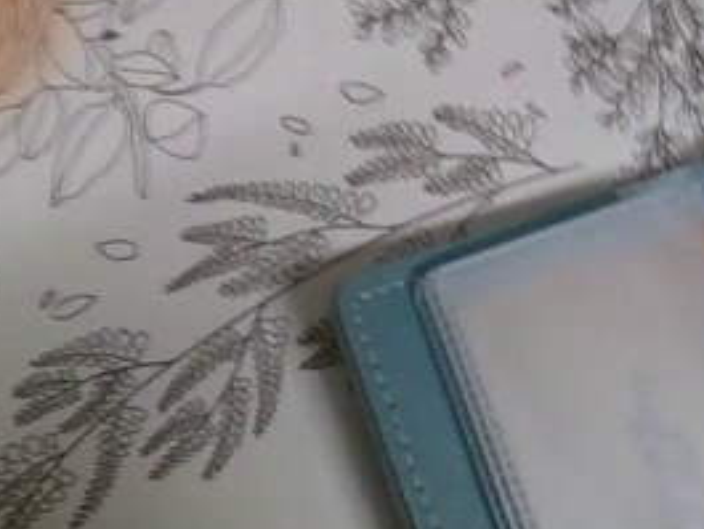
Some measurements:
Operator: Work out how far point (657, 206) is from the camera's viewpoint. Measure in mm. Number only.
Robot: 172
Operator: Depth-wise, point (463, 174) or point (91, 378): which comes first?
Robot: point (91, 378)
Operator: i need the depth for point (511, 288)
Measure in mm. Number only.
Robot: 154
Operator: distance camera point (338, 187)
Measure in mm. Number only.
Robot: 158
Operator: What's the camera's distance to point (437, 67), in mm? Number only.
Robot: 172
Operator: Depth of point (256, 447) from the viewer, in mm? Number only.
Robot: 142
Operator: What's the distance between point (511, 288) and point (91, 378), in mm? Number only.
Robot: 62
Operator: How much is the distance from point (657, 206) to point (338, 187), in mm? Number only.
Robot: 53
